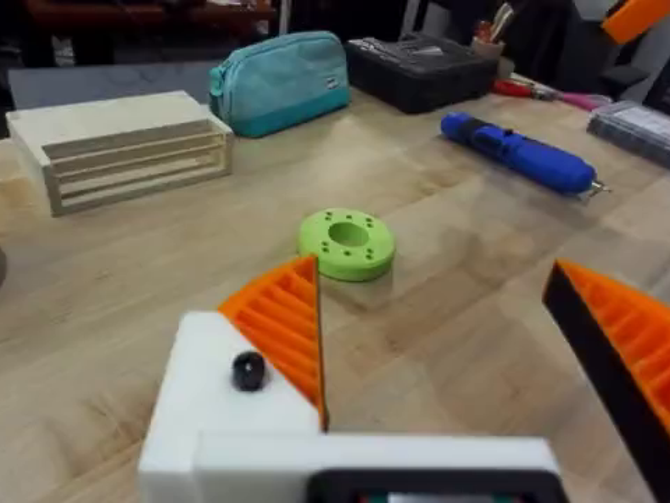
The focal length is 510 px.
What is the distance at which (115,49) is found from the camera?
149.2 cm

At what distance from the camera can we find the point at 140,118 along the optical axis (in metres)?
0.507

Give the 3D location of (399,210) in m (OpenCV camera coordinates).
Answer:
(0.069, -0.044, 0.548)

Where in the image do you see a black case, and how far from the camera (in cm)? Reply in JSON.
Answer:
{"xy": [422, 70], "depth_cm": 74.9}

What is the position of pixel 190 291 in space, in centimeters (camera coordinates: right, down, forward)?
(-11.5, 3.2, 39.8)

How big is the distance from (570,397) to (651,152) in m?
0.553

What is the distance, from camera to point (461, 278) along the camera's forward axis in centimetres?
47.2

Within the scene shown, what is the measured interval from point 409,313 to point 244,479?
12.14 inches

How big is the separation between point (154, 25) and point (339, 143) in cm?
101.0

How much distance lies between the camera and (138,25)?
1.363 metres

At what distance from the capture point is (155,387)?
0.323 meters

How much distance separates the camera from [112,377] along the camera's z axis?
0.323m

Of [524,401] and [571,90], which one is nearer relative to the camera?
[524,401]

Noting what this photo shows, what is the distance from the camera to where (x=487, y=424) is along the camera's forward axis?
13.69 inches

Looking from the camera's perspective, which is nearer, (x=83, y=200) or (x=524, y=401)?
(x=524, y=401)

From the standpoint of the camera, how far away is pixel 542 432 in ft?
1.150

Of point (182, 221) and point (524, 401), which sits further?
point (182, 221)

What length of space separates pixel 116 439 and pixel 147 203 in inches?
9.97
